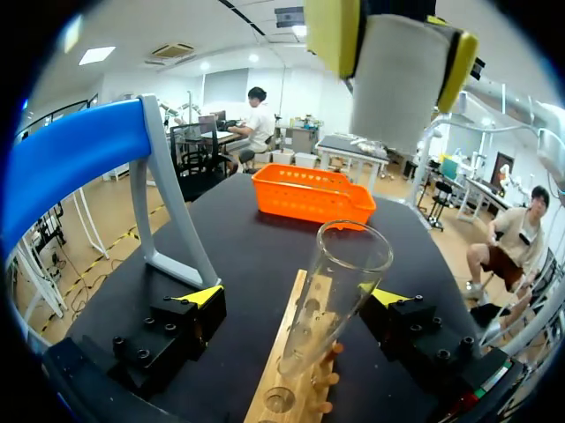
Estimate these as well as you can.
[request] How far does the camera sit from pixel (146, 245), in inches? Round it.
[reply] 10 inches
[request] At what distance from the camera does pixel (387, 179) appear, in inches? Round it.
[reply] 143 inches
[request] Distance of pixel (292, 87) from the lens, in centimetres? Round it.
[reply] 415 centimetres
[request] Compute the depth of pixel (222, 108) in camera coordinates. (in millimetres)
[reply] 4807 millimetres
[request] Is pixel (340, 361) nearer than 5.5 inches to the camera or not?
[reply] No
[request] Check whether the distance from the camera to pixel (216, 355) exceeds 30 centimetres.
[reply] No
